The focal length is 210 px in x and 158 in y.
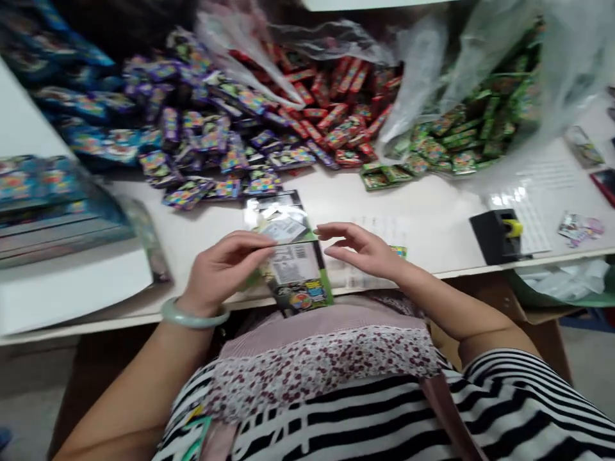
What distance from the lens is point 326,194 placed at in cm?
43.3

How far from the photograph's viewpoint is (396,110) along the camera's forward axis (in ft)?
0.967

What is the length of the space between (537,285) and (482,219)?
341 mm

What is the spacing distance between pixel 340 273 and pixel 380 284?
0.263 ft

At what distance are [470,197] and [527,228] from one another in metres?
0.166

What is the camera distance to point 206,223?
0.430 m

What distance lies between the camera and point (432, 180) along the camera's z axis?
1.442 feet

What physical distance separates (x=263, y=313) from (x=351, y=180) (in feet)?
1.343

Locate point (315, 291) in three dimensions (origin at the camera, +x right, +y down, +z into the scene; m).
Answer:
(0.015, 0.125, 0.323)

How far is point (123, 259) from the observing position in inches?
14.27

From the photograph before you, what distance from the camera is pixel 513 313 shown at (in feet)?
1.469

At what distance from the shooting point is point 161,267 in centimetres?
38.7

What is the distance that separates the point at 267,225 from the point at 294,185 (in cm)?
12.5

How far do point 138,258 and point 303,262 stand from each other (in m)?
0.243

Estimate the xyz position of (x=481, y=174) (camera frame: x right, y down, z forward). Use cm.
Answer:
(40.2, -17.5, 40.2)

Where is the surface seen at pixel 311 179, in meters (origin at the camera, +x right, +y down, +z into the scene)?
(0.014, -0.144, 0.448)

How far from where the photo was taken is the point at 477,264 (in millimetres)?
380

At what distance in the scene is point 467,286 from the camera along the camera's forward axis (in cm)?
61.6

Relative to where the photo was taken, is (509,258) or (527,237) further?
(527,237)

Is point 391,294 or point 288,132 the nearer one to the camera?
point 391,294
